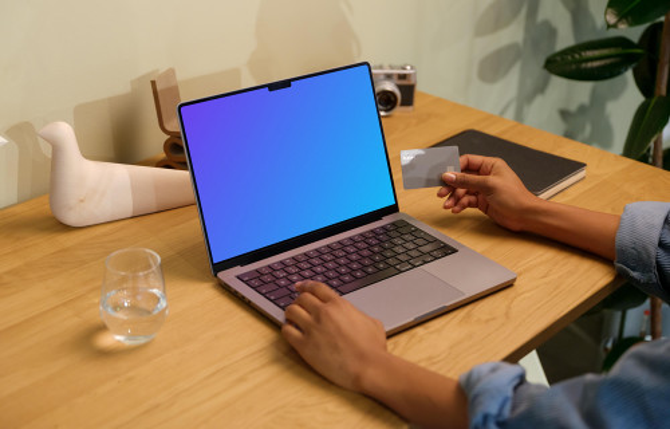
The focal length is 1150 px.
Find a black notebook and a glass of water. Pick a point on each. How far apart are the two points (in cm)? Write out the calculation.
Black notebook: at (523, 161), depth ≈ 151.7 cm
Glass of water: at (133, 295), depth ≈ 117.8 cm
Difference across the image ≈ 47.9 cm
Depth difference = 151.7 - 117.8 = 33.9 cm
Total distance = √(difference across the image² + depth difference²) = √(47.9² + 33.9²) = 58.7 cm
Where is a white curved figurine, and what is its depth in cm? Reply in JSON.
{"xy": [106, 184], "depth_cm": 136.7}
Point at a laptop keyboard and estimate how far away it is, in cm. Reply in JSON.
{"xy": [350, 263], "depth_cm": 129.2}
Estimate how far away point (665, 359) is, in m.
1.025
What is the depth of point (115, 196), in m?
1.377
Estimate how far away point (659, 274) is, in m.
1.289
